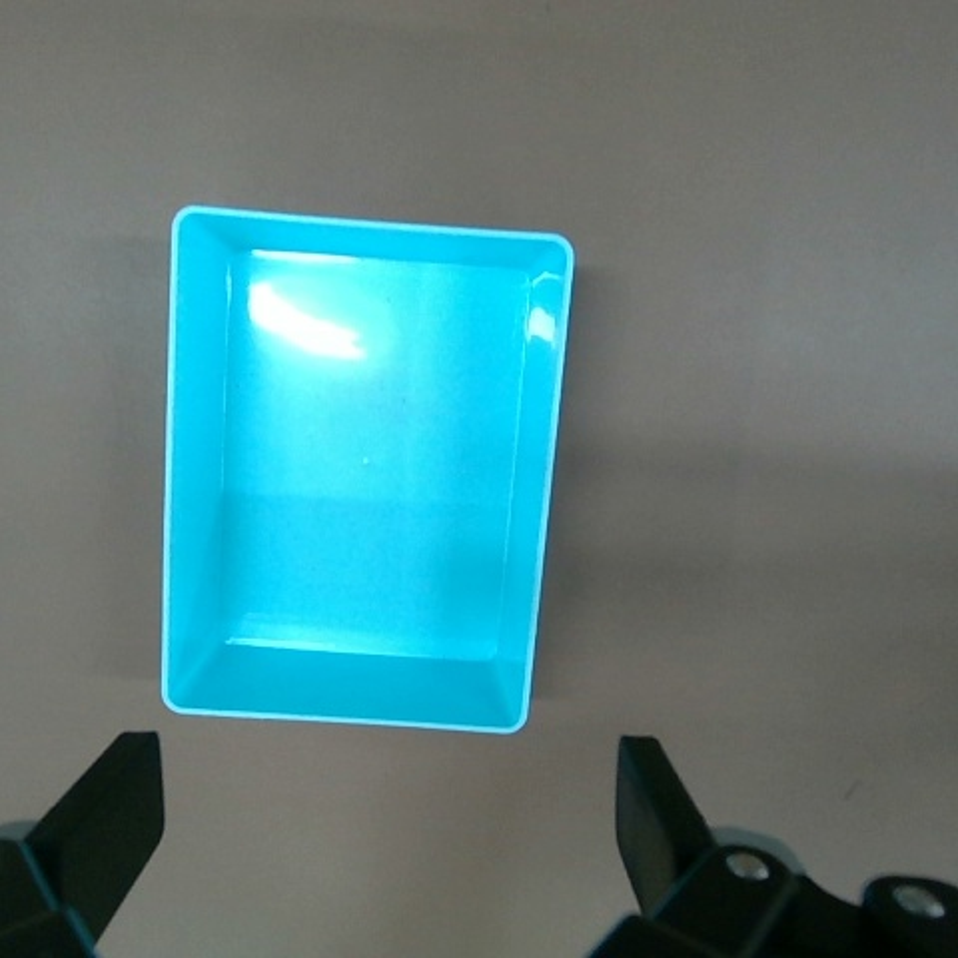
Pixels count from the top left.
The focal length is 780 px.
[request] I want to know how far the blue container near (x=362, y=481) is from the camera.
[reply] 58.7cm
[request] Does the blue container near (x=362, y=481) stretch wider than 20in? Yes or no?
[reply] No
